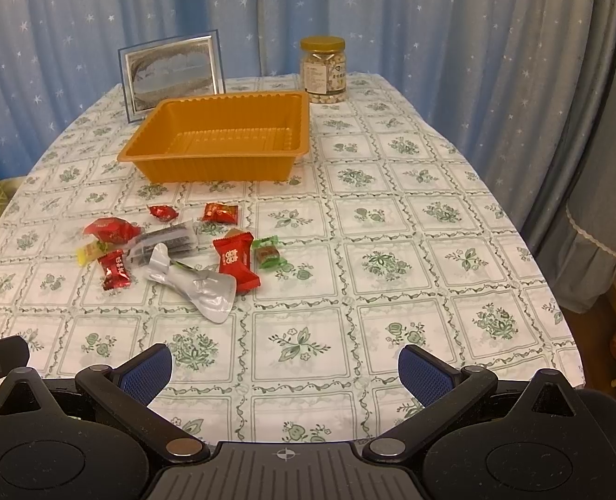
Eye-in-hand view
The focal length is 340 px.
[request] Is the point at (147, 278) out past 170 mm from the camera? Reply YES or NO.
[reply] YES.
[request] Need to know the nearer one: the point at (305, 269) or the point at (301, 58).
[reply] Closer: the point at (305, 269)
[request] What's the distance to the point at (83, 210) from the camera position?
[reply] About 445 mm from the camera.
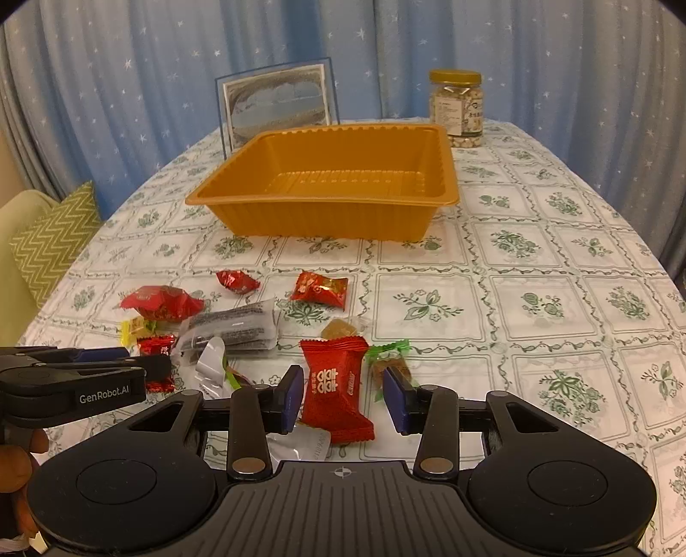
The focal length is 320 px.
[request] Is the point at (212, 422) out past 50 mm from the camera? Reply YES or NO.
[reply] YES.
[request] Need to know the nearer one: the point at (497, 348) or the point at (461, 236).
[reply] Closer: the point at (497, 348)
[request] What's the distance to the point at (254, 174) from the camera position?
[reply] About 400 mm from the camera.
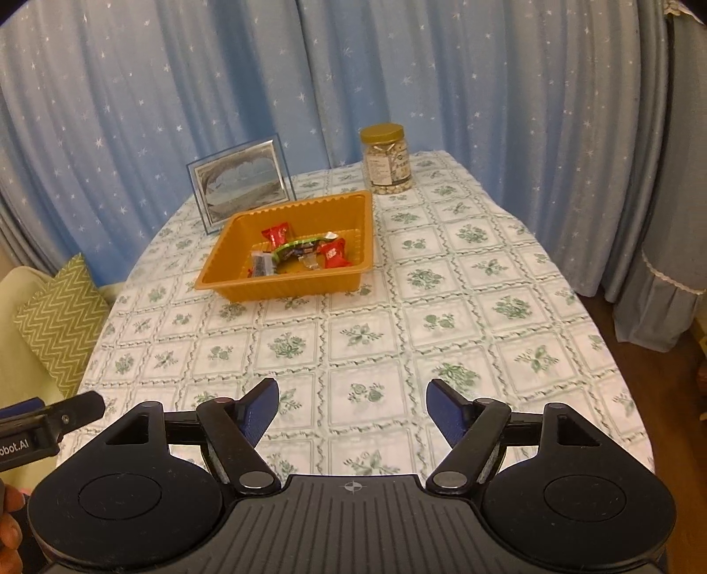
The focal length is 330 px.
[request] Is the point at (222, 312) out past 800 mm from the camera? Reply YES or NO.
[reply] NO.
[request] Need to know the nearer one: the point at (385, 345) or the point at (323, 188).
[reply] Closer: the point at (385, 345)
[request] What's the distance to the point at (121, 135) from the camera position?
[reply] About 740 mm from the camera.
